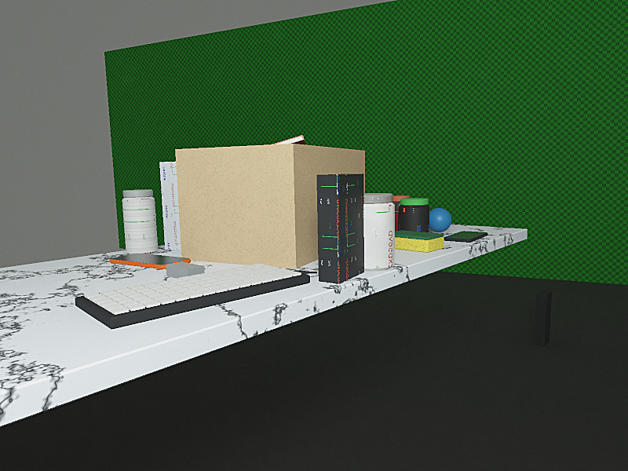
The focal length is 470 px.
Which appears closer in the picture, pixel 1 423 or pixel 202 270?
pixel 1 423

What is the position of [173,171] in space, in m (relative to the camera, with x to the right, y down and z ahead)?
(-0.311, -0.142, 1.034)

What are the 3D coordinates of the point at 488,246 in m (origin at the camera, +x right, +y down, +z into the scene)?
(0.416, 0.027, 1.111)

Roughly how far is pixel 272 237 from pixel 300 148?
6.54 inches

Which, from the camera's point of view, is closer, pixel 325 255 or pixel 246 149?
pixel 325 255

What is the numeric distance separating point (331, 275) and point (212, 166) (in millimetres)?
333

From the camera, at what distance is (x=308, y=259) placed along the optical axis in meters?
0.878

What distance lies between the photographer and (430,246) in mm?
971

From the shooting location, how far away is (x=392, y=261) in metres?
0.810

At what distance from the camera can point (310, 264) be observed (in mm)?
873

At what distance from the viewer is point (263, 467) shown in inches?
60.39

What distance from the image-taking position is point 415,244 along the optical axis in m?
0.981

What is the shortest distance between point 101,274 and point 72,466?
1109 mm

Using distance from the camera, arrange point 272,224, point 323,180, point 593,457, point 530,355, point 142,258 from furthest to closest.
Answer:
1. point 530,355
2. point 593,457
3. point 142,258
4. point 272,224
5. point 323,180

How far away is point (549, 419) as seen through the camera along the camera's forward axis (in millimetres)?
1791

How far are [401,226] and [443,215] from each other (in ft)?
0.556

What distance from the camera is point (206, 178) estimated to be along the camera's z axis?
2.919 feet
